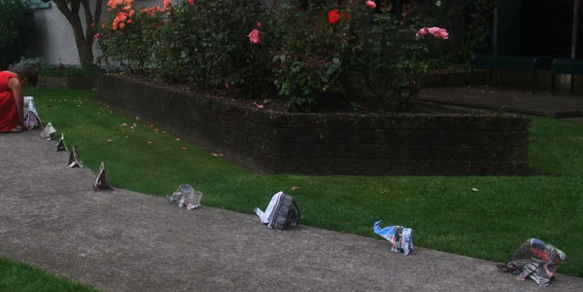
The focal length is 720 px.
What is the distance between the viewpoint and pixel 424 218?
5.42 m

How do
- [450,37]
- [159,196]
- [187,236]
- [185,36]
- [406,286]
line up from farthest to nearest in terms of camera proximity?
[450,37] → [185,36] → [159,196] → [187,236] → [406,286]

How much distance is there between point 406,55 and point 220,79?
7.30ft

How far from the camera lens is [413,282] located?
4.09 meters

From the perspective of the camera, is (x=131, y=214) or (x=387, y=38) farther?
(x=387, y=38)

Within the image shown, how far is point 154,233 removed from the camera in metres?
4.97

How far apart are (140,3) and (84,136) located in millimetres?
9006

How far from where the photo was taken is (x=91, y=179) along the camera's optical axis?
664 centimetres

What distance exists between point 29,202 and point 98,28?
399 inches

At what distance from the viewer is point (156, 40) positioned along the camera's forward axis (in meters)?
12.0

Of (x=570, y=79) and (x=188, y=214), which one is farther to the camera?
(x=570, y=79)

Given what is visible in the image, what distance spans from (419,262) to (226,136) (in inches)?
149

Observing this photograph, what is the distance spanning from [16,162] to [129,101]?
14.4 feet

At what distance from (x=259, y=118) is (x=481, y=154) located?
7.03 ft

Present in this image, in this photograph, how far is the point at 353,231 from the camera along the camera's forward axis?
5090 mm

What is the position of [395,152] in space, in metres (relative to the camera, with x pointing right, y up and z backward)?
(0.99, -0.06, -6.83)

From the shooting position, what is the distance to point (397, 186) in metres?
6.43

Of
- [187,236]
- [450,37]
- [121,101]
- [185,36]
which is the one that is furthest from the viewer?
[450,37]

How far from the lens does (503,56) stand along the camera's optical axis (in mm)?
15867

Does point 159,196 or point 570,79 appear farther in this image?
point 570,79

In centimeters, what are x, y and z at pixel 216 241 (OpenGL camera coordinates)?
(-50, -63, -479)

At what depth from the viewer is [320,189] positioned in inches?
247

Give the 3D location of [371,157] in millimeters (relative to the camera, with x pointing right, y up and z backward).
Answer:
(759, -106, -6844)
